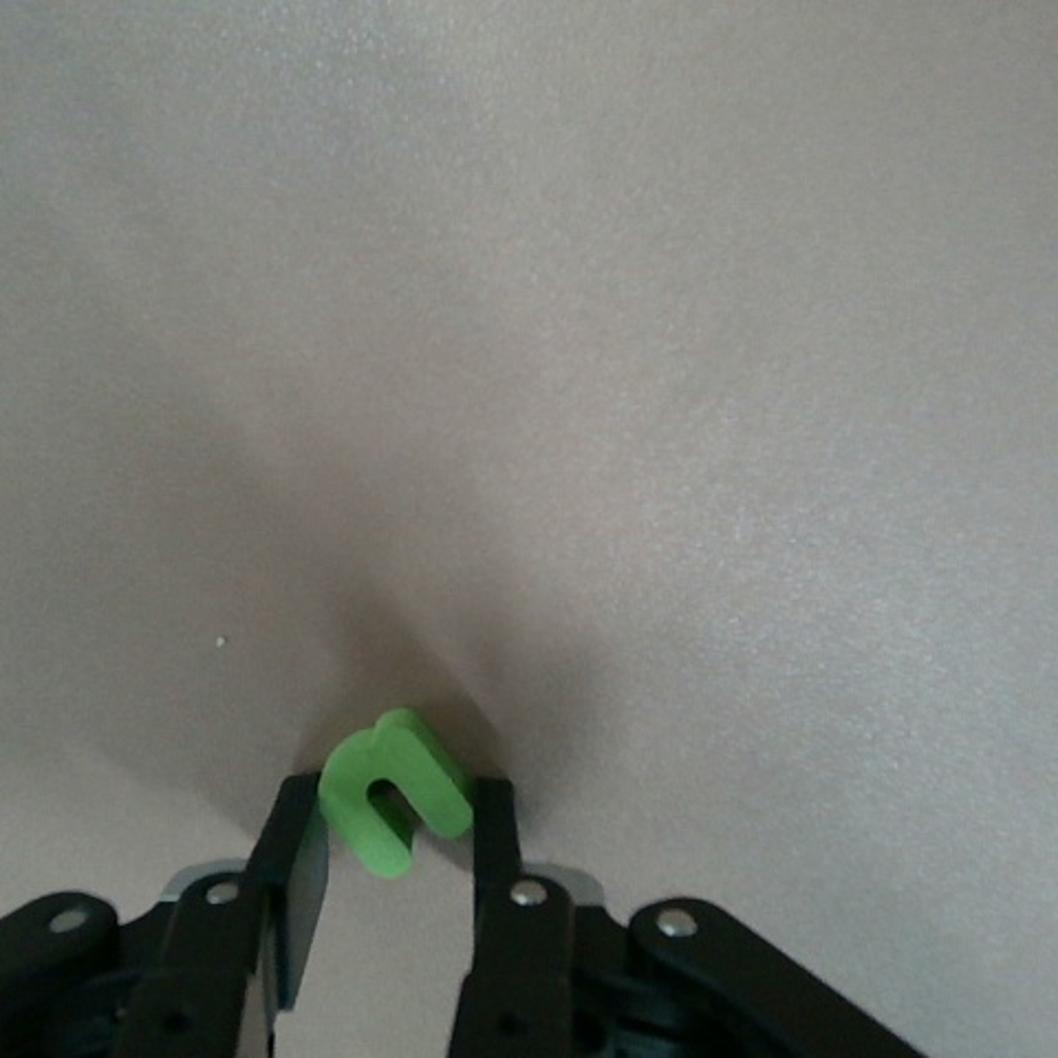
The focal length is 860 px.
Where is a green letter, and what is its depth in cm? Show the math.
Location: (397, 776)
Edges: (337, 832), (450, 756)
Size in the image = sqrt((450 - 337)^2 + (832 - 756)^2) = 136 px
Actual size: about 2.3 cm
Distance from the camera = focal length * actual size / size in the image = 860 * 2.3 / 136 = 14.5 cm
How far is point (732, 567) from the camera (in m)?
0.14
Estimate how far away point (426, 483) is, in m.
0.14
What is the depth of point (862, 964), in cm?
15.9
